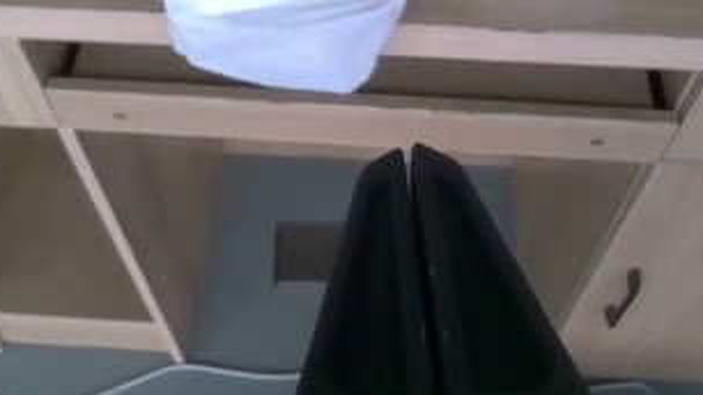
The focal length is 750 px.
How much farther into the scene does the surface at (97, 230) lie than the surface at (642, 235), in cm?
about 37.4 cm

How much farther into the scene does the surface at (639, 290) lie than the surface at (83, 35), in cm?
about 31.4 cm

How much farther into the scene does the surface at (263, 386) lie than the surface at (674, 49), in cm?
about 61.9 cm

